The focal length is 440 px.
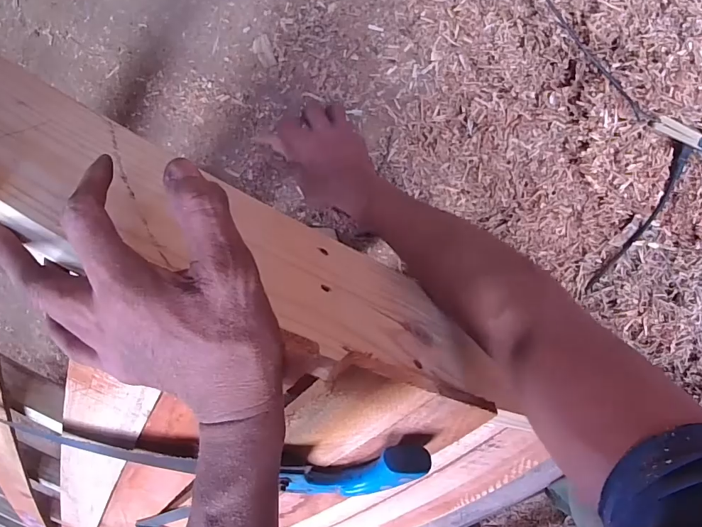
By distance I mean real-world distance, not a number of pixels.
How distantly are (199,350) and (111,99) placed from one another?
0.50m

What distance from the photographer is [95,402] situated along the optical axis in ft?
0.94

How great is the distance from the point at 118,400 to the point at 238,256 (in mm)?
187

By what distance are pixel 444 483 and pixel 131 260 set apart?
505 mm

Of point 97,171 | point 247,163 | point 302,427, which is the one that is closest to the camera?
point 97,171

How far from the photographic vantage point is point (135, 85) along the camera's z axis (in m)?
0.52

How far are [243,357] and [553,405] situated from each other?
0.578ft

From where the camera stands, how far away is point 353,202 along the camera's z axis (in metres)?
0.47

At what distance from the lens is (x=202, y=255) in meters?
0.19

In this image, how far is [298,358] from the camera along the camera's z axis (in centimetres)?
25.9

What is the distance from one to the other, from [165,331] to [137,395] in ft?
0.44

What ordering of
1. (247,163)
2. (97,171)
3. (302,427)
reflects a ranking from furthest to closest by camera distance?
(247,163) > (302,427) > (97,171)

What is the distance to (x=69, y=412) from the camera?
0.976 feet

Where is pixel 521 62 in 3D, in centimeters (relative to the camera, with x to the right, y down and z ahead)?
(21.7, -26.1, 49.2)

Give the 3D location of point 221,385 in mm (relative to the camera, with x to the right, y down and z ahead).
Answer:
(-63, 58, 197)

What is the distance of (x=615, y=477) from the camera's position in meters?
0.18

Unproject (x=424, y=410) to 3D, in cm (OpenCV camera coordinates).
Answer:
(5.3, 11.1, 31.0)

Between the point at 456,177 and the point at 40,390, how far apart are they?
630mm

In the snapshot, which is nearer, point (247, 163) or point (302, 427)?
point (302, 427)

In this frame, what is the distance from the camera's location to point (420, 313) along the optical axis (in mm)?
383

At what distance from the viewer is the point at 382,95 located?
56.4cm
